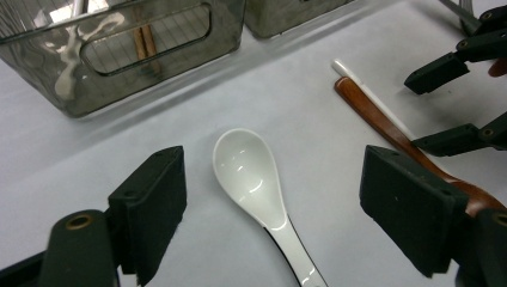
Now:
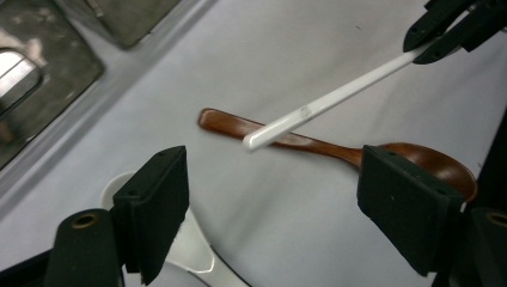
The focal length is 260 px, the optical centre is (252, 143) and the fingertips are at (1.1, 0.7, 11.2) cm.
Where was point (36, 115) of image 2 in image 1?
[178, 62]
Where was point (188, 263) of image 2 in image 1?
[264, 219]
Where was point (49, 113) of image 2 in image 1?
[187, 64]
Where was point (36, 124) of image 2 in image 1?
[178, 68]
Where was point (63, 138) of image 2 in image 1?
[190, 86]
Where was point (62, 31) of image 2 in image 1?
[241, 5]
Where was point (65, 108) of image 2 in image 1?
[199, 64]
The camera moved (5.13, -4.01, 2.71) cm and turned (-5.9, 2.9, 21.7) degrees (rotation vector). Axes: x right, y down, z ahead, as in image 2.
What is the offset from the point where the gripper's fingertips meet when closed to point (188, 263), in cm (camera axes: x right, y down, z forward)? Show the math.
Match in image 1: (264, 219)
Lens distortion: small
Without the rotation = (264, 219) rotated by (5.9, -2.9, -21.7) degrees = (273, 184)
Shift in x = 273 − 188 = 85 px
Pixels from centre = 273 − 252 = 21 px
Depth = (focal length × move right − pixels from centre × move ahead) / shift = (260 × 5.13 − 21 × 2.71) / 85 = (1333.8 − 56.91) / 85 = 1276.89 / 85 = 15.0 cm
Right of the camera = (x − centre x) × depth / focal length = (188 − 252) × 15.0 / 260 = -3.7 cm
Down from the camera = (y − centre y) × depth / focal length = (263 − 143) × 15.0 / 260 = 6.9 cm
Offset = (right, down, depth) − fingertips = (-3.7, 6.9, 15.0) − (1.1, 0.7, 11.2) = (-4.8, 6.2, 3.8) cm
Between the fingers? no
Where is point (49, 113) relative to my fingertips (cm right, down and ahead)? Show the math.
Match in image 1: (187, 64)
Lens distortion: small
Without the rotation = (187, 64) rotated by (5.9, -2.9, -21.7) degrees = (140, 67)
Shift in x = 140 − 49 = 91 px
Pixels from centre = 140 − 252 = -112 px
Depth = (focal length × move right − pixels from centre × move ahead) / shift = (260 × 5.13 − (-112) × 2.71) / 91 = (1333.8 − (-303.52)) / 91 = 1637.32 / 91 = 18.0 cm
Right of the camera = (x − centre x) × depth / focal length = (49 − 252) × 18.0 / 260 = -14.1 cm
Down from the camera = (y − centre y) × depth / focal length = (113 − 143) × 18.0 / 260 = -2.1 cm
Offset = (right, down, depth) − fingertips = (-14.1, -2.1, 18.0) − (1.1, 0.7, 11.2) = (-15.2, -2.8, 6.8) cm
Between the fingers? no
